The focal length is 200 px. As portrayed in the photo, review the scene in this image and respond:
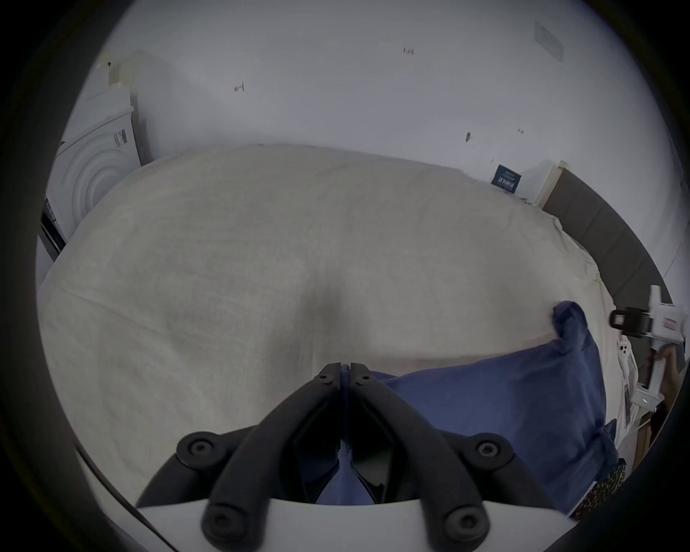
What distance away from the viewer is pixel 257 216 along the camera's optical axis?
31.4cm

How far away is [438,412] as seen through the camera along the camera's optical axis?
151mm

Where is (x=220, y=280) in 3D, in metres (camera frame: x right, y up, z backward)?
(-0.157, -0.004, -0.225)

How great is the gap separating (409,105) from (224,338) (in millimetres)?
915

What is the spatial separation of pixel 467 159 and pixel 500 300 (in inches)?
31.02

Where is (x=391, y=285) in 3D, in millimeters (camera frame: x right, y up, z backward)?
(58, -11, -255)

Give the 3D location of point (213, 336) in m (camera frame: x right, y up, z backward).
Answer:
(-0.140, -0.063, -0.181)

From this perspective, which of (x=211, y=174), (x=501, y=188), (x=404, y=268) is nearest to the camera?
(x=404, y=268)

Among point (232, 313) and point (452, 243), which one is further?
point (452, 243)

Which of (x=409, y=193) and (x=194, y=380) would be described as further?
(x=409, y=193)

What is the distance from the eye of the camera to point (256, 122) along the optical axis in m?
0.64

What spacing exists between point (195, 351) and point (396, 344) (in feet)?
0.71

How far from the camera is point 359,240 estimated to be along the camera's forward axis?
0.30 m

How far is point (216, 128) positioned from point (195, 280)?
34.62 inches

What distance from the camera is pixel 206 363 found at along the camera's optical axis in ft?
0.53

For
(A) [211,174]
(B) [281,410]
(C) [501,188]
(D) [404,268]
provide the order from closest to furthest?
(B) [281,410] → (D) [404,268] → (A) [211,174] → (C) [501,188]

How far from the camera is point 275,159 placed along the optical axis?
20.38 inches

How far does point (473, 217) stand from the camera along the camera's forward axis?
1.420 ft

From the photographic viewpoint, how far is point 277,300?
8.66 inches

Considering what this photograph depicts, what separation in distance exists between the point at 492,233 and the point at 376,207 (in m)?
0.30

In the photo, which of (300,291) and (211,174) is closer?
(300,291)

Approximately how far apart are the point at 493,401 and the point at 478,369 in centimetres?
4.4

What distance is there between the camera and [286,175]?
432 mm
